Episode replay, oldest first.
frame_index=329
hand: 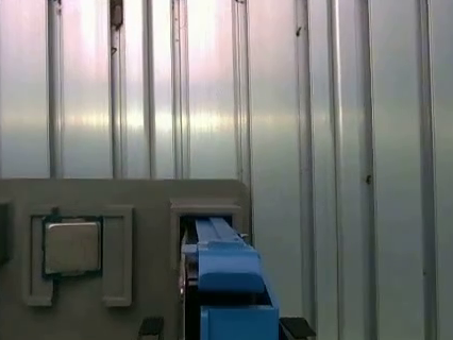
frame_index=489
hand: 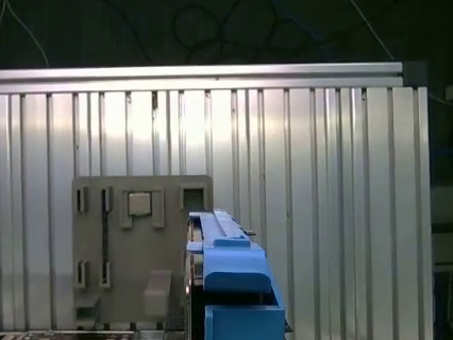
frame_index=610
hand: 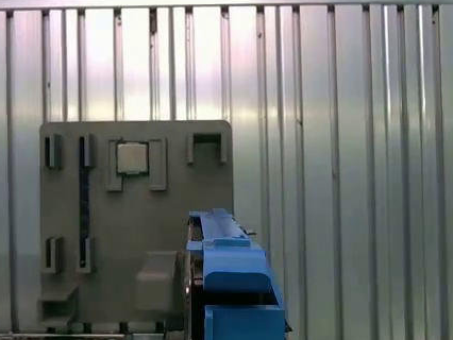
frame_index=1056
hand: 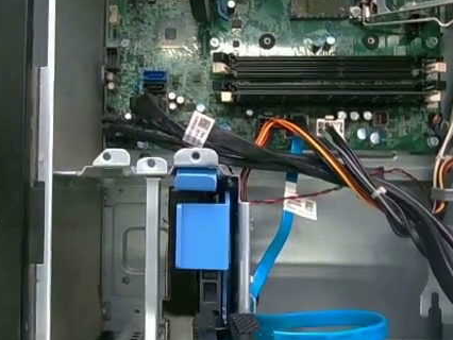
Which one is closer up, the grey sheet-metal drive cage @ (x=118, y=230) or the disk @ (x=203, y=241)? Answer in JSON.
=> {"estimate": "disk"}
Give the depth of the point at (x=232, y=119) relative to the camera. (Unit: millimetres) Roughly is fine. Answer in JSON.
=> {"estimate_mm": 308}
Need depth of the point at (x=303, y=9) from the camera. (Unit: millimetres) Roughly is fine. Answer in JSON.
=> {"estimate_mm": 311}
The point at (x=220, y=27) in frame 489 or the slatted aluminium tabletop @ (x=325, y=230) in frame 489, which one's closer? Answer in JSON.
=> {"estimate": "slatted aluminium tabletop @ (x=325, y=230) in frame 489"}
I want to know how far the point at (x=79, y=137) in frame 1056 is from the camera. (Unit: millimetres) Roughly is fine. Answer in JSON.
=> {"estimate_mm": 224}
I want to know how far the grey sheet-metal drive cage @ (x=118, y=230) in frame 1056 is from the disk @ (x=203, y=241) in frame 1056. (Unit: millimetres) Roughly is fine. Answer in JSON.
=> {"estimate_mm": 172}
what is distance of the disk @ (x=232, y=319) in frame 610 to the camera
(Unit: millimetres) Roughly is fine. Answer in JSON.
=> {"estimate_mm": 112}
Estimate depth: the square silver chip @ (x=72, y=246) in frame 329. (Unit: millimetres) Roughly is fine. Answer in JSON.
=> {"estimate_mm": 244}
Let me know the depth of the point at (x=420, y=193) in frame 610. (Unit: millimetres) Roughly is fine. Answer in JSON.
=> {"estimate_mm": 488}
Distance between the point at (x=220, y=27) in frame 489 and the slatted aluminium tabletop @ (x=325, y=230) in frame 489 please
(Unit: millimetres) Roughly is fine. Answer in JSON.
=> {"estimate_mm": 1023}
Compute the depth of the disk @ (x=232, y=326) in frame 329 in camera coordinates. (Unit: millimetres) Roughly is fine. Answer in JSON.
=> {"estimate_mm": 113}
